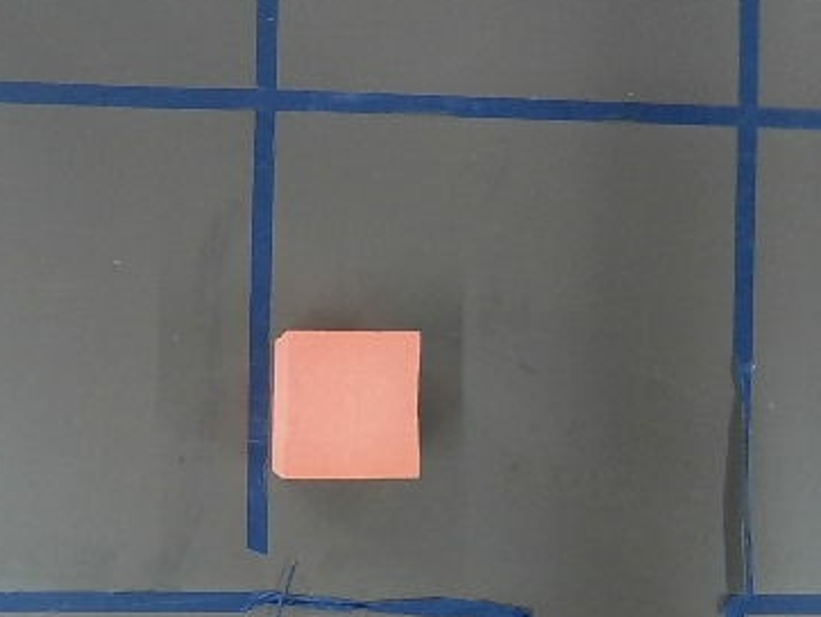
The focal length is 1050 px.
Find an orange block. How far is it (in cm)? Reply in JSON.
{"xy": [345, 386], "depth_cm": 44.8}
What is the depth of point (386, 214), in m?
0.503
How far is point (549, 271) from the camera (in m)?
0.509
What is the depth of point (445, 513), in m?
0.510
